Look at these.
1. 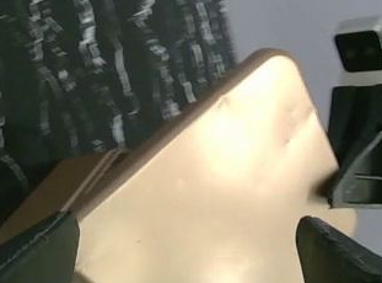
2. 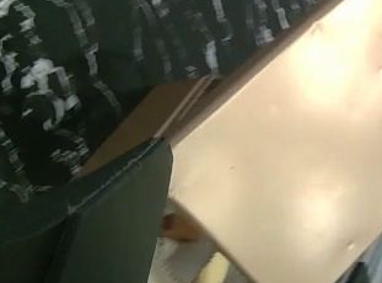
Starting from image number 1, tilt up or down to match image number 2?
down
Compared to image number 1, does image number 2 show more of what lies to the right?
no
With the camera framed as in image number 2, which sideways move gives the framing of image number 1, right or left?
right
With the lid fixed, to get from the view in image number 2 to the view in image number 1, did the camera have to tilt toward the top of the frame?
yes
